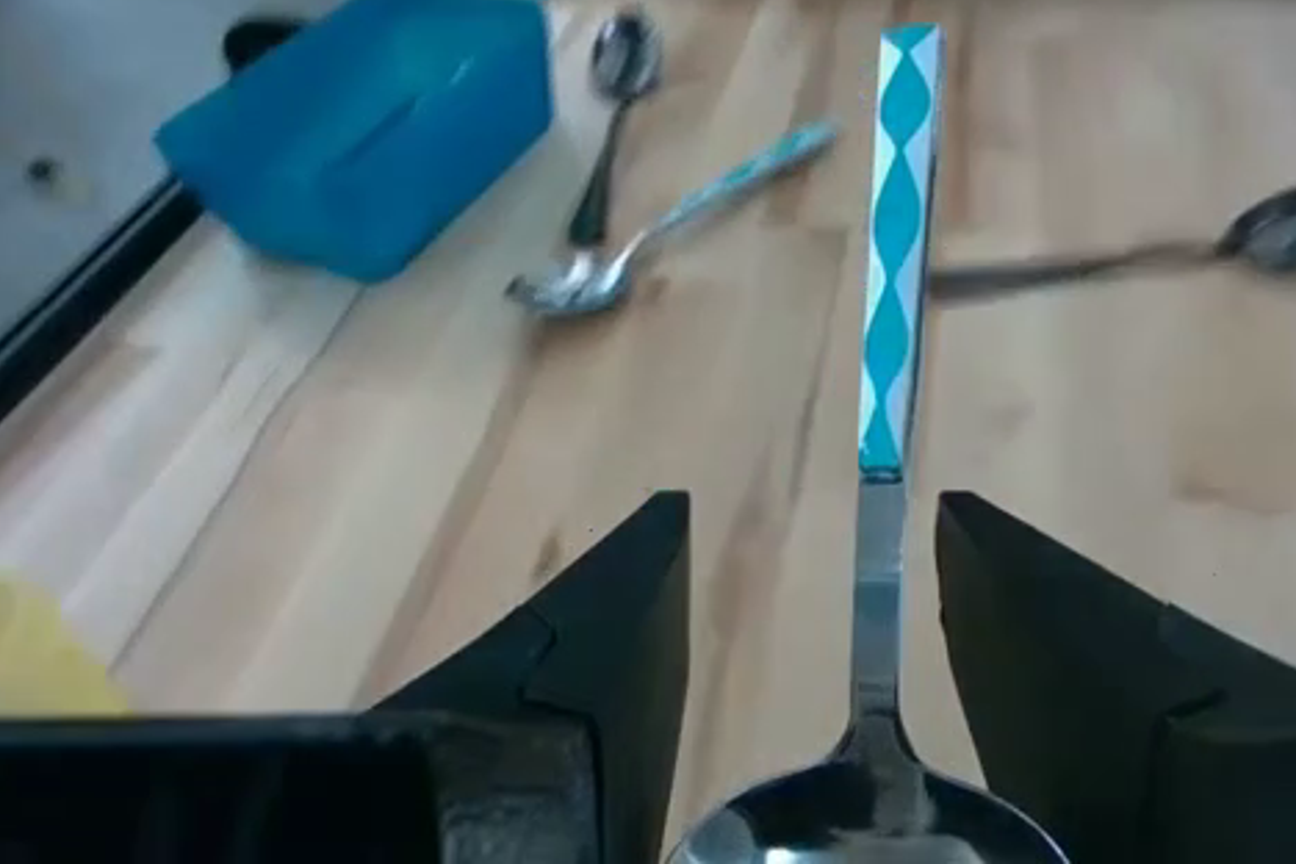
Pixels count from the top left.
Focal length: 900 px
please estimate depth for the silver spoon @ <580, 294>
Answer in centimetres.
~39.9 centimetres

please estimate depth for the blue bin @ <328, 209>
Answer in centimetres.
~40.2 centimetres

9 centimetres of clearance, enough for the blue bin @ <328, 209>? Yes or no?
no

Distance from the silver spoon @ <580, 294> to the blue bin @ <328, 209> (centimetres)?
~12.1 centimetres

